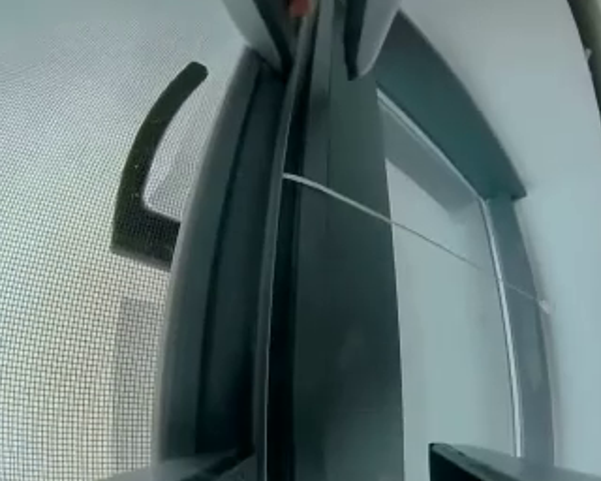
<question>Camera-wise, the spot at pixel <109, 371> or the spot at pixel <207, 309>, which is closer?</question>
<answer>The spot at pixel <207, 309>.</answer>
<question>From the camera, how far is the spot at pixel <337, 352> in cm?</question>
<answer>12.2 cm.</answer>
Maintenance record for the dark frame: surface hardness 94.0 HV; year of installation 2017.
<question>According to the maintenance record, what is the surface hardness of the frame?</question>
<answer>The recorded surface hardness of the frame is 94.0 HV.</answer>
<question>Say how far the bar at <337, 309> is from the spot at pixel <235, 168>. In cm, please.</question>
<answer>7.8 cm.</answer>
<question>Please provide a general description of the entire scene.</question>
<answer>The view is a close, distorted one of dark grey frames beside a fine mesh on the left, which has a dark curved piece in front of it. A thin white cord stretches across the frames towards the right, where a pale panel and a pale wall can be seen. Parts of a gripper appear at the edges of the view.</answer>
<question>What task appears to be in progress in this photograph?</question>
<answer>The gripper appears to be sliding a framed mesh screen open or closed.</answer>
<question>In terms of depth, which comes first from the camera: the bar at <337, 309> or the spot at pixel <369, 117>?</question>
<answer>The bar at <337, 309>.</answer>
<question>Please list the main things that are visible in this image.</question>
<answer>Mesh screen, dark frames, dark curved handle-like piece, thin white cord, pale wall, gripper parts.</answer>
